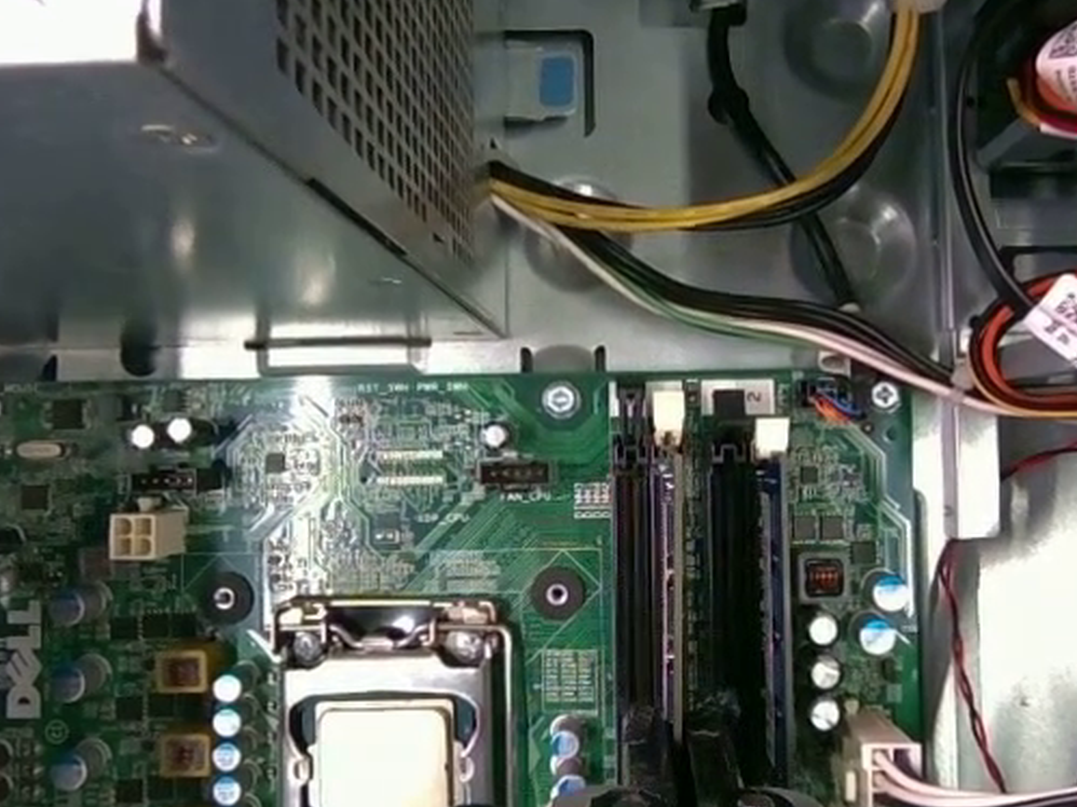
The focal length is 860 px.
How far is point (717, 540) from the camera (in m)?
0.18
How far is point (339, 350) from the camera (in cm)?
19.8
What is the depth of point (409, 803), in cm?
18.4
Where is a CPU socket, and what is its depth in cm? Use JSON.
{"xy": [398, 689], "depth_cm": 18.5}
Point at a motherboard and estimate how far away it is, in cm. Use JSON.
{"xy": [260, 624], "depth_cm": 19.1}
